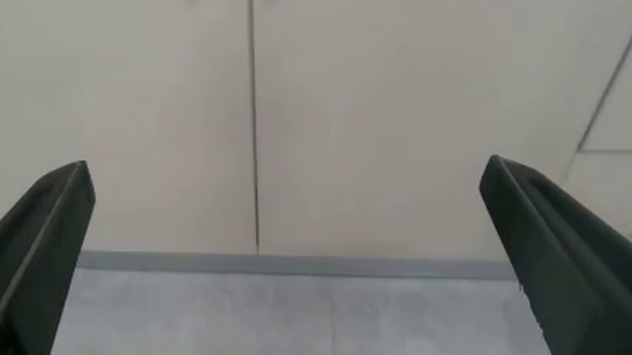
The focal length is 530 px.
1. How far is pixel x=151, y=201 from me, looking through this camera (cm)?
70.5 centimeters or so.
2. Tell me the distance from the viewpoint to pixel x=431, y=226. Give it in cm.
Pixel x=431, y=226 sits about 77.1 centimeters away.
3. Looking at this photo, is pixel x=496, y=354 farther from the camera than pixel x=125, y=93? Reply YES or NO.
YES
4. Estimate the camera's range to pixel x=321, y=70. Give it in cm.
Somewhere near 59.7 centimeters.
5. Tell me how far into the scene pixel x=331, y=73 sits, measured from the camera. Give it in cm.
Depth: 60.1 centimeters.
